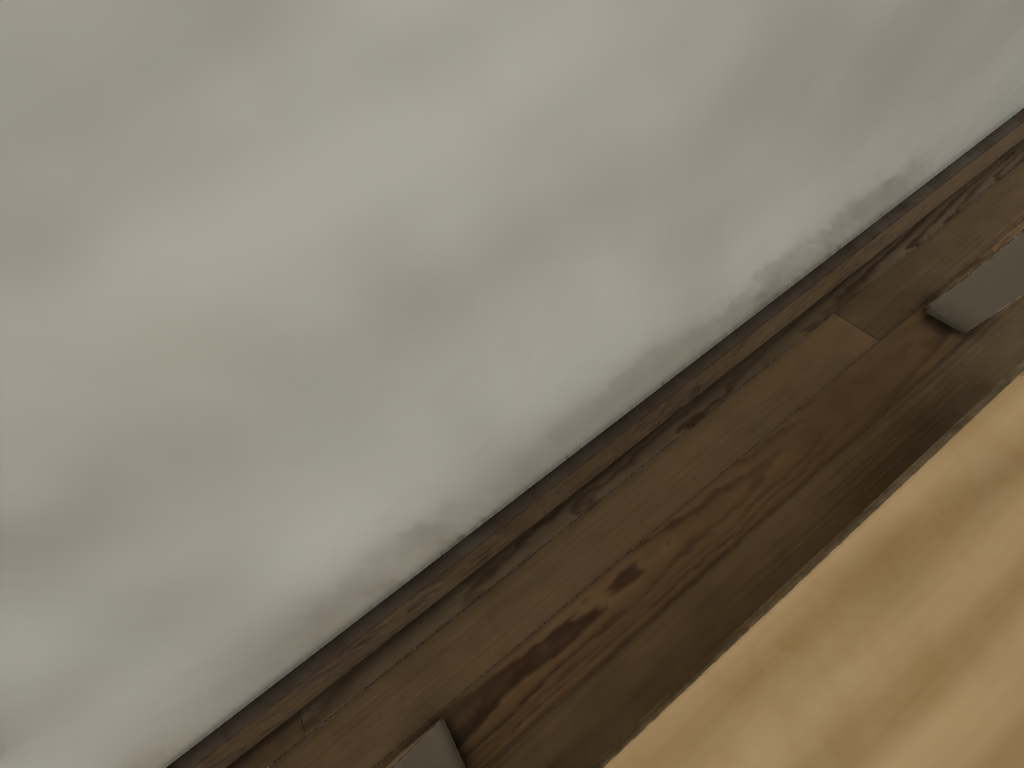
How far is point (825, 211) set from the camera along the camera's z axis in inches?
15.10

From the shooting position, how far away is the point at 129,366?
0.349ft

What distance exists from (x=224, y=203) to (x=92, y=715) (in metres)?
0.333

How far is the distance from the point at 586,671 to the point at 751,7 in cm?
59.2

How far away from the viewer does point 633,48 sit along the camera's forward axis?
129 millimetres

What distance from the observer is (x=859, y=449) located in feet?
1.752

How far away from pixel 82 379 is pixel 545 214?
0.157 meters

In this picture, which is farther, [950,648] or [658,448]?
[658,448]

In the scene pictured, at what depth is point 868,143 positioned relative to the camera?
32.1cm

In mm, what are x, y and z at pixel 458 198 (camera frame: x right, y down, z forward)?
(-18, -63, 130)

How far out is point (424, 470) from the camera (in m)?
0.261

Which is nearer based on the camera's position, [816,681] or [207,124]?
[207,124]

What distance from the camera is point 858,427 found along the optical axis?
54.7cm

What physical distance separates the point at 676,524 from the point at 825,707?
30.9 centimetres

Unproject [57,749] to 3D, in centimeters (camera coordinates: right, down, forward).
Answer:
(-27.8, 22.4, 23.4)

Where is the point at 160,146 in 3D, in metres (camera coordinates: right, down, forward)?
(-0.074, -0.050, 0.080)

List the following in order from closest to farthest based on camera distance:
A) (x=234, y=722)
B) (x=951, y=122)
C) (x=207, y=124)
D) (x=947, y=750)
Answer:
(x=207, y=124), (x=947, y=750), (x=234, y=722), (x=951, y=122)

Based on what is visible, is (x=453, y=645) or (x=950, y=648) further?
(x=453, y=645)

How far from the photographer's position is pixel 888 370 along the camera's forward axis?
0.577 meters

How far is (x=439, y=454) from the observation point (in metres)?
0.258

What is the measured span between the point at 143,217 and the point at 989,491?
452mm

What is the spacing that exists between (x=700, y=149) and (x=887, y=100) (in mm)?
225

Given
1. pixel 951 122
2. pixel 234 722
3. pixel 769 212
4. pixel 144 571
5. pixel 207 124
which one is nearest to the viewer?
pixel 207 124
